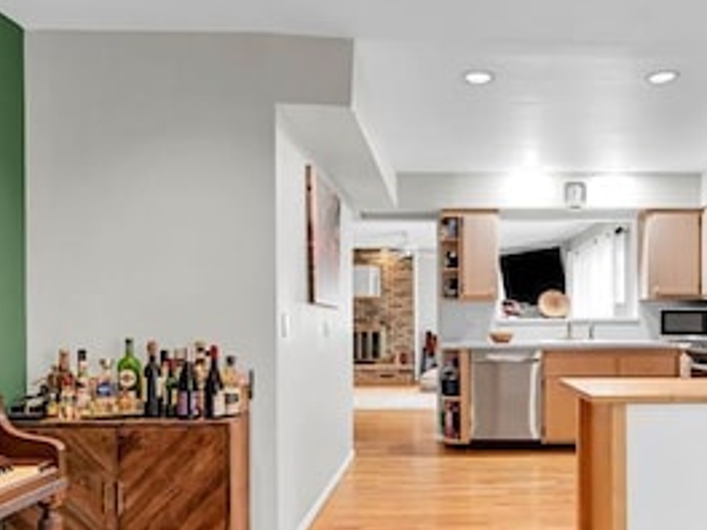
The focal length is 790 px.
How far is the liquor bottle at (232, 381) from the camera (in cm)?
323.7
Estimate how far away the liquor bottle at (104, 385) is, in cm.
317.6
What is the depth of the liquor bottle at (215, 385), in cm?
314.2
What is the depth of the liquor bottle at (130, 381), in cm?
318.8
